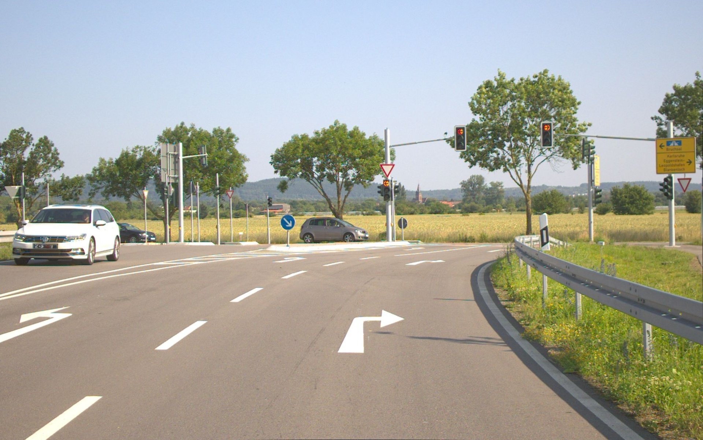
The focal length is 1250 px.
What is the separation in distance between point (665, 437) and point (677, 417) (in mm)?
705

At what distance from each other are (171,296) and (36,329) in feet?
17.1

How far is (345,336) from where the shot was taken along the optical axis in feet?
46.5

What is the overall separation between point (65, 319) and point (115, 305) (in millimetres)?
2263

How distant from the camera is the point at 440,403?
369 inches

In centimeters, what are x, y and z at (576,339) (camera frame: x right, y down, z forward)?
(247, 133, 1361)

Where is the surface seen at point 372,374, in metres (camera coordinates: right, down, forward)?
(0.20, 1.37, 10.85)

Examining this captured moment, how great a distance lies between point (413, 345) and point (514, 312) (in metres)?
4.41

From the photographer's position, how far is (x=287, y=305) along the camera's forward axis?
18.0 meters

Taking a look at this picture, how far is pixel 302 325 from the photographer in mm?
15161

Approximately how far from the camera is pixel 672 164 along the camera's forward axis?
6191cm

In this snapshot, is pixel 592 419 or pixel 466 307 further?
pixel 466 307

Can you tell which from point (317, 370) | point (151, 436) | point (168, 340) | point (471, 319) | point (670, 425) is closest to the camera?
point (151, 436)

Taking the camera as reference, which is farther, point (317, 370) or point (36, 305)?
point (36, 305)

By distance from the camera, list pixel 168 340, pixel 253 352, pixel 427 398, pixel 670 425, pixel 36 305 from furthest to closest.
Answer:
pixel 36 305 > pixel 168 340 > pixel 253 352 > pixel 427 398 > pixel 670 425

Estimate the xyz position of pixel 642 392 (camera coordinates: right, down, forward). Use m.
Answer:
(2.26, 1.35, 9.66)

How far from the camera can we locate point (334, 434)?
8065 mm

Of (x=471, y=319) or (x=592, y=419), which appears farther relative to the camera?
(x=471, y=319)

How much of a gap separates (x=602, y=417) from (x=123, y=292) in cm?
1267

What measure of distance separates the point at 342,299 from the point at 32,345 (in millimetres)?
6915

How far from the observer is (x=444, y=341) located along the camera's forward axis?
1344cm

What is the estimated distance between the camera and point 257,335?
14.0 m

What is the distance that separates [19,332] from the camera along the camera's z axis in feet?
46.8
